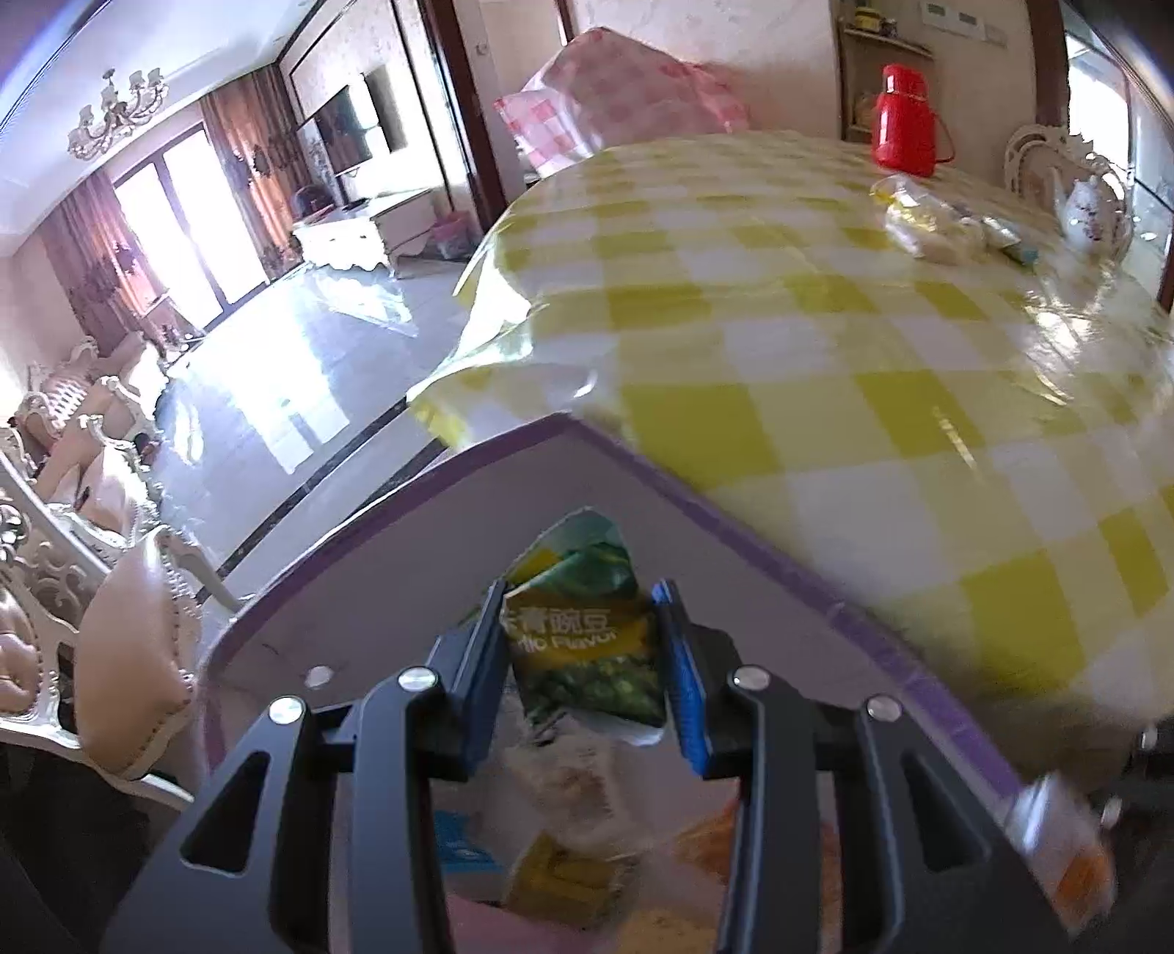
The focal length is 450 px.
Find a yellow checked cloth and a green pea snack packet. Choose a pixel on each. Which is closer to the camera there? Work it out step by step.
Yellow checked cloth: at (955, 442), depth ≈ 15.3 cm
Green pea snack packet: at (577, 614), depth ≈ 9.9 cm
Depths: 9.9 < 15.3
Closer to the camera: green pea snack packet
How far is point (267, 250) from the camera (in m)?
3.348
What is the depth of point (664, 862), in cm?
16.0
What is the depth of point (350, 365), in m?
1.933
